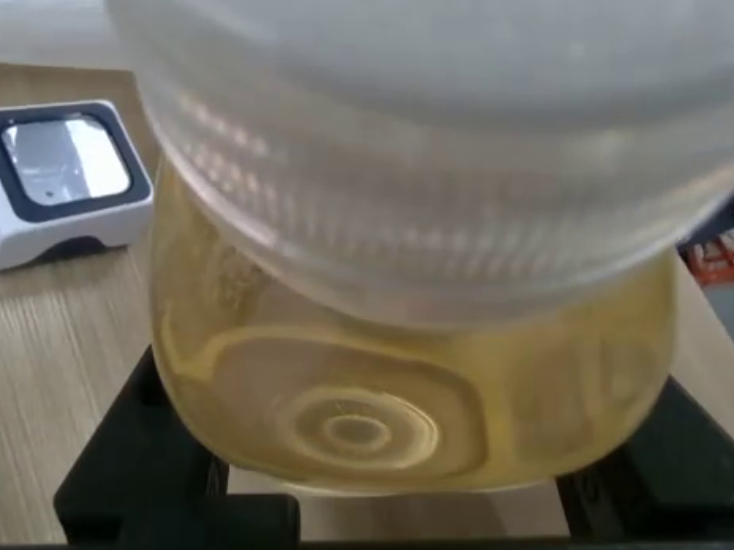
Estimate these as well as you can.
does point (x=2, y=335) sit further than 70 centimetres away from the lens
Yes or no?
No
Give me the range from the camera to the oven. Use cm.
Not in the image
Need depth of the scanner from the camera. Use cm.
32.0
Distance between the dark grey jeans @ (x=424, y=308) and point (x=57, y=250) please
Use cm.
No dark grey jeans in this image
